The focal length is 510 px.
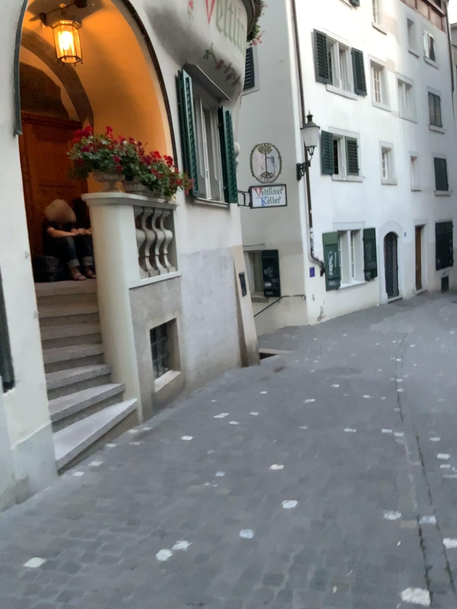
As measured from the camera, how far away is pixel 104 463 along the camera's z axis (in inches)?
154

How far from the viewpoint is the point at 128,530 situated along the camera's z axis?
2.80 metres

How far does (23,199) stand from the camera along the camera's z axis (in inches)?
197

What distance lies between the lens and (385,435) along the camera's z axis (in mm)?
4504

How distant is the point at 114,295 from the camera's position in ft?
16.0

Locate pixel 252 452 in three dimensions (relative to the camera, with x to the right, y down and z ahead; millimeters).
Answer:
(203, 1259, 4141)

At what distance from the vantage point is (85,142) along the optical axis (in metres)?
4.72

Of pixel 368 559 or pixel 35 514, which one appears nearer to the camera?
pixel 368 559

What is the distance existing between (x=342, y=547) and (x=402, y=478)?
1.13 metres

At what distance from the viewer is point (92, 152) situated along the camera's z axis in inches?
184

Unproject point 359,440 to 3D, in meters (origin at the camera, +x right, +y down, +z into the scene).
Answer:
(1.15, 1.24, 4.41)

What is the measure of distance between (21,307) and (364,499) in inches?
100

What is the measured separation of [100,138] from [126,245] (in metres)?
1.02

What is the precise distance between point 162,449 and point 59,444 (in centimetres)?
81

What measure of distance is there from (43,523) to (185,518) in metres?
0.81

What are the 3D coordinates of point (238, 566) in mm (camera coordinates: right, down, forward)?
(50, 1284, 2426)

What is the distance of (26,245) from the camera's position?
3.45 m

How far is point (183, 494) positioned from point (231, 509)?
373 millimetres

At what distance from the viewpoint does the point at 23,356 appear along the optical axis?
11.0ft
